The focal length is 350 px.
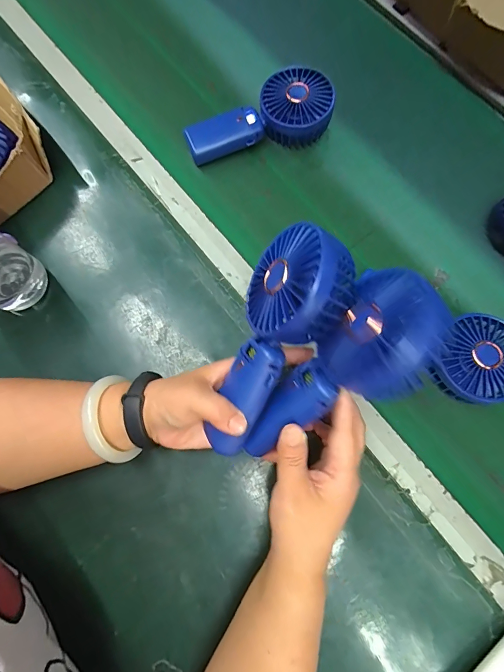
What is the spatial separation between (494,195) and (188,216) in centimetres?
38.4

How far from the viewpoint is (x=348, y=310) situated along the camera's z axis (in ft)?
0.82

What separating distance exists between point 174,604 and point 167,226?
1.233ft

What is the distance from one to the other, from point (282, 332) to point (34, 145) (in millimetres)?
350

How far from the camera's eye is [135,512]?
337 mm

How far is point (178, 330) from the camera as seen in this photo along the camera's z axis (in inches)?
14.94

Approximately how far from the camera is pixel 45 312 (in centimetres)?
38.0

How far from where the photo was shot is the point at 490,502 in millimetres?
365

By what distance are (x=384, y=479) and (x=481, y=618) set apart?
0.443 feet

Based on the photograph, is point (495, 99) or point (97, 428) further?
point (495, 99)

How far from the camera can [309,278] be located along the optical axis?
23.2 centimetres

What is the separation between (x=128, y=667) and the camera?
12.03 inches

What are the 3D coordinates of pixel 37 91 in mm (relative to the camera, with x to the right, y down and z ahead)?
(-264, -301, 437)

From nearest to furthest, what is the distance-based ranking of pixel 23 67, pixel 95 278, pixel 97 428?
pixel 97 428 < pixel 95 278 < pixel 23 67

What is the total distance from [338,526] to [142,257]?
1.066 ft

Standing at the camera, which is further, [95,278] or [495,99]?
[495,99]

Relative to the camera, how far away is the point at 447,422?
0.40 meters

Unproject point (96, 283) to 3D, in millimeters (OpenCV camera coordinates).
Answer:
(-173, -58, 393)

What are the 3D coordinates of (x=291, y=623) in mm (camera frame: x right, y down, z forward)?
(28, 203, 251)

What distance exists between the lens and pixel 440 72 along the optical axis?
48.7cm

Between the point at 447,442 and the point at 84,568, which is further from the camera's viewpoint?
the point at 447,442

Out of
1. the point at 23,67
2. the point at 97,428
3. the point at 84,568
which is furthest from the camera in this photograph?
the point at 23,67

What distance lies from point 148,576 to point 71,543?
78mm
